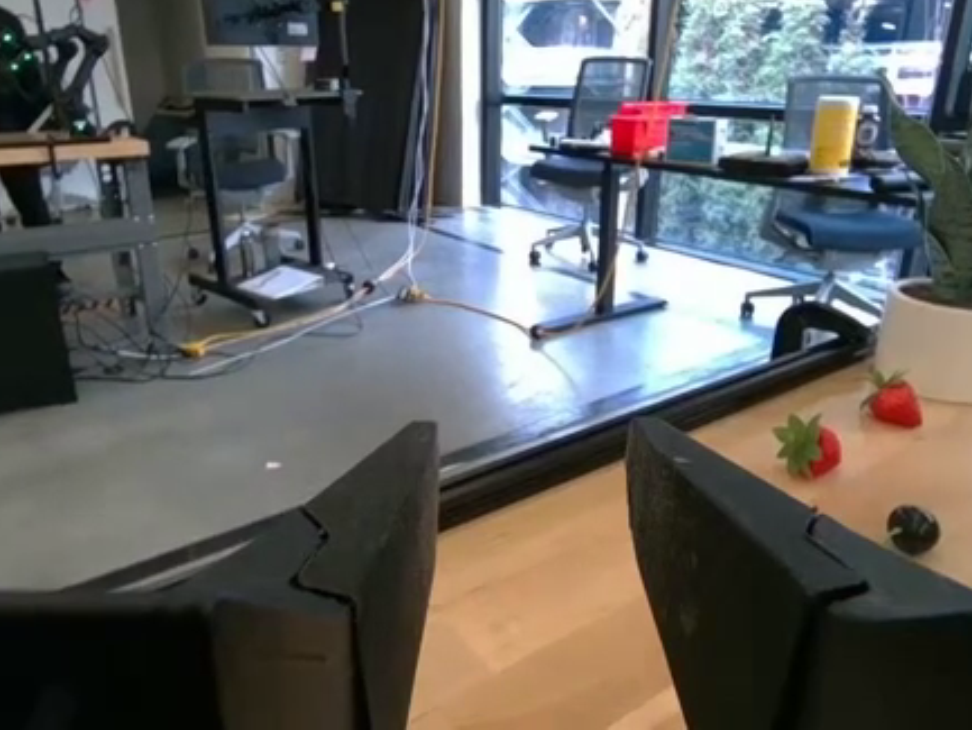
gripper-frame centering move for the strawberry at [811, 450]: 20.1 centimeters right and 16.8 centimeters down.
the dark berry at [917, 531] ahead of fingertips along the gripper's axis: 23.1 centimeters.
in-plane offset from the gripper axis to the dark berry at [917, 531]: 22.8 centimeters right and 17.6 centimeters down.
